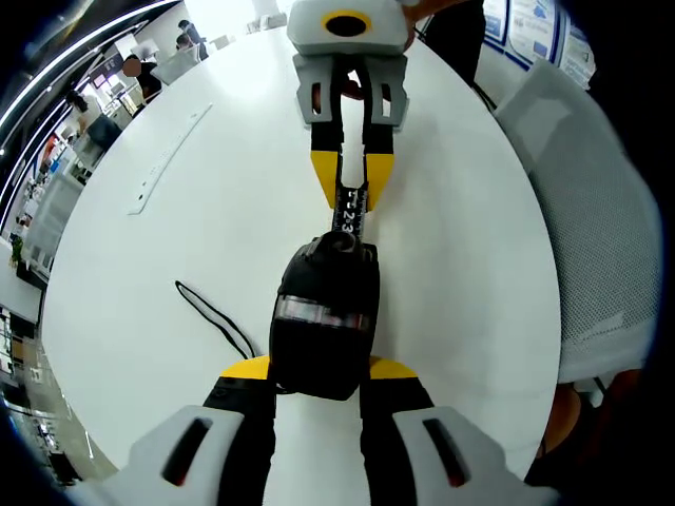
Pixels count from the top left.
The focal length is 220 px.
Could you figure out which of the spot at <343, 141> and the spot at <242, 209> is farther away?
The spot at <242, 209>.

Let me know whether the spot at <225, 200> is farther from the camera than 10 cm. (yes/no)
Yes.

What's the camera depth reading for the spot at <400, 350>?
Roughly 15 cm.

Roughly how far is the spot at <486, 124> from the spot at <225, 200> in the actual scene?
Roughly 41 cm.

Verify: the spot at <411, 75> has smaller depth from the camera than the spot at <486, 124>. (yes/no)
No.

In this picture, how far from the camera is the spot at <255, 94>?
Roughly 34 cm.

